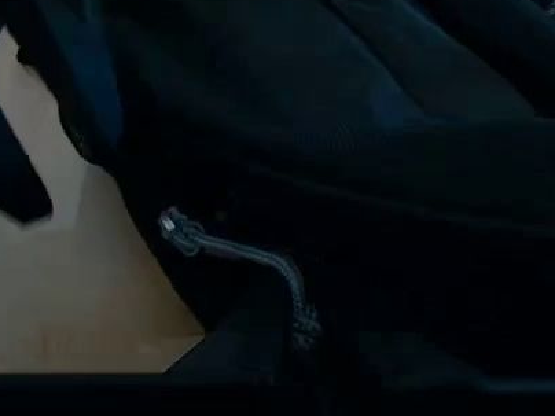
Q1. What is the direct line distance between the surface at (106,273) and the surface at (84,370)?
A. 9.7 cm
B. 17.3 cm
C. 5.4 cm
D. 31.1 cm
A1. C.

Q2. Estimate depth: the surface at (77,341).
A. 21.9 cm
B. 6.3 cm
C. 11.7 cm
D. 3.3 cm
A2. A.

Q3. Does the surface at (245,327) appear closer to the camera than the surface at (84,370) in this picture?
A. No
B. Yes
A3. B.

Q4. What's the depth to the surface at (8,69)?
A. 37.4 cm
B. 59.5 cm
A4. A.

Q5. How far is the surface at (77,341) away from the surface at (8,69)?
A. 57.0 cm
B. 27.8 cm
A5. B.

Q6. how far the surface at (76,364) from the surface at (245,327)
A. 17.6 cm
B. 55.6 cm
C. 31.3 cm
D. 98.9 cm
A6. A.

Q7. Camera-to-surface at (106,273) range?
A. 3.3 cm
B. 6.5 cm
C. 24.4 cm
D. 12.5 cm
A7. C.

